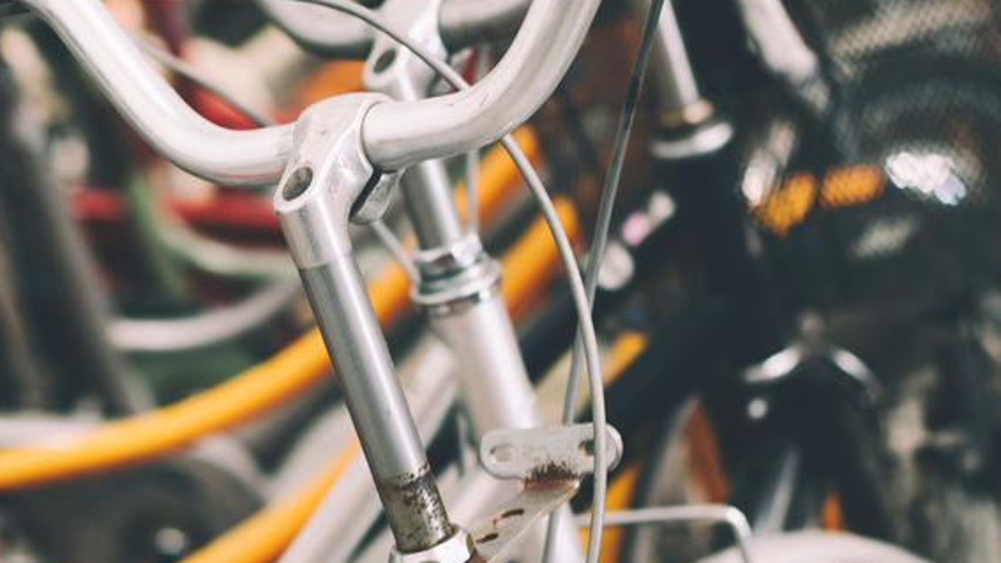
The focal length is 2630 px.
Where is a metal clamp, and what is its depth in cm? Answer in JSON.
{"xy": [539, 475], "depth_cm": 96.9}
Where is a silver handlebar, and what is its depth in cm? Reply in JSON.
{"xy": [145, 80], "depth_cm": 97.2}
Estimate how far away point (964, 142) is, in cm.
148.7
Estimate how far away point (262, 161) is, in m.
0.946
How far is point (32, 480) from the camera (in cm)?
190.4
